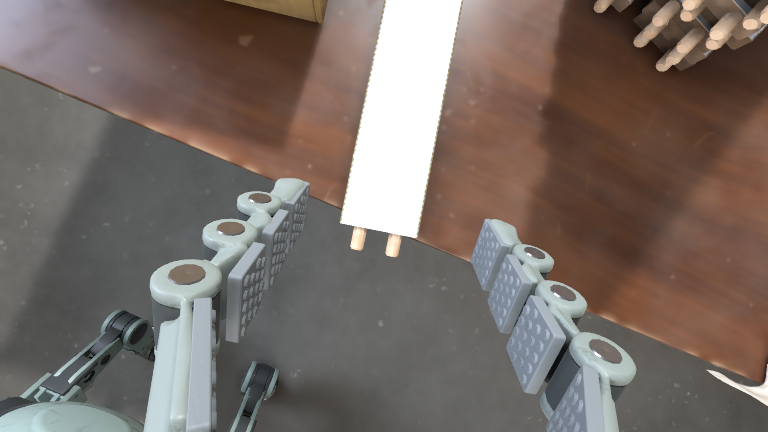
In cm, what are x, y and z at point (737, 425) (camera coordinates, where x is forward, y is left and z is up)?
(107.7, -103.1, -61.1)

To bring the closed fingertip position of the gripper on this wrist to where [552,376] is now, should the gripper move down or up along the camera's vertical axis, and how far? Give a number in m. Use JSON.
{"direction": "down", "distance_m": 0.035}

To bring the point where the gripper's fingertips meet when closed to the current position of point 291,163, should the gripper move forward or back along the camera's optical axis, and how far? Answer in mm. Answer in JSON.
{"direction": "forward", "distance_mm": 81}

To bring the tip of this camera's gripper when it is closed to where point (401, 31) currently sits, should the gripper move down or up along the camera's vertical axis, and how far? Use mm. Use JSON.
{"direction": "up", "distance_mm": 122}

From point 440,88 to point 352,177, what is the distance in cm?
7.7

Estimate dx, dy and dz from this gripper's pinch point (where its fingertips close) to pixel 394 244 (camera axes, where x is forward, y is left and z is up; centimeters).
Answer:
(7.5, -0.3, -0.8)

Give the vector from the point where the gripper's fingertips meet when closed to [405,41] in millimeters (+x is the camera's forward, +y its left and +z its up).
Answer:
(77, -9, 116)

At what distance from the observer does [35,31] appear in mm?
221

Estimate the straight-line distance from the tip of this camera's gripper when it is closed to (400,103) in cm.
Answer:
10.9

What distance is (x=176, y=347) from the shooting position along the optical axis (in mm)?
70

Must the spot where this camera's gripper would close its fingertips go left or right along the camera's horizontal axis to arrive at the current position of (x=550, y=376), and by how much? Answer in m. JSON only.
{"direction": "right", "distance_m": 0.044}

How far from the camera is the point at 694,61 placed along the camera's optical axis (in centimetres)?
23.7

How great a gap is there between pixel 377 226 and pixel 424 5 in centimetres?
14.0

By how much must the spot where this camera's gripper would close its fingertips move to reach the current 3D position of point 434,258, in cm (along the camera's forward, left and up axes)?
(87.4, -13.6, -10.9)

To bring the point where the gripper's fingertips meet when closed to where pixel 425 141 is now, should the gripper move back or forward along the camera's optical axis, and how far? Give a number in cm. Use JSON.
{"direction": "forward", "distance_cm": 7.6}

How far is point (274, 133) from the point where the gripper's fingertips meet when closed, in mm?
124

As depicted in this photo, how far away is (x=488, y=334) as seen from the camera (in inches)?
40.52

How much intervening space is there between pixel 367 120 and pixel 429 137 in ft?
0.13

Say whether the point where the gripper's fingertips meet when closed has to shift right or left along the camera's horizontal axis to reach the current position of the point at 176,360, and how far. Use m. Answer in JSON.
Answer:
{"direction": "left", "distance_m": 0.041}

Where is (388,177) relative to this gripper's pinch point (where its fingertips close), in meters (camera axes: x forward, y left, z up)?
(0.074, 0.001, 0.033)
